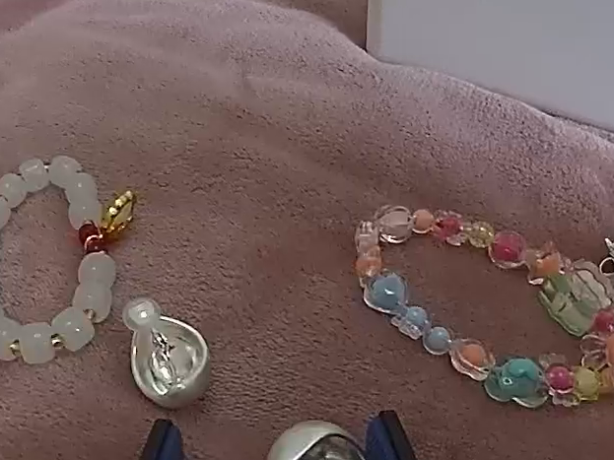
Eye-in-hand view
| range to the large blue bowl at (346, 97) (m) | not in this picture |
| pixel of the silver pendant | (168, 358) |
